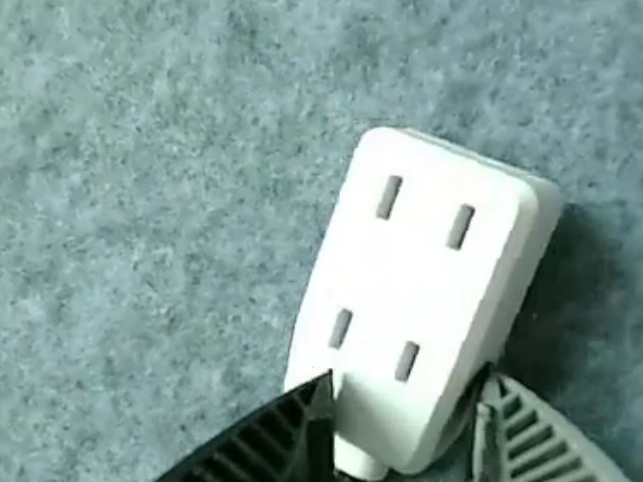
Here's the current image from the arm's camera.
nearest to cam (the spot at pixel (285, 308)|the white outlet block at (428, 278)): white outlet block at (428, 278)
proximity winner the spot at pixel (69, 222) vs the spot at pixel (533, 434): spot at pixel (533, 434)
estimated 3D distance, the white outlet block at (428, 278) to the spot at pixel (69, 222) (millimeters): 79
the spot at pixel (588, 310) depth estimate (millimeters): 126
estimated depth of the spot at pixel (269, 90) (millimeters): 145
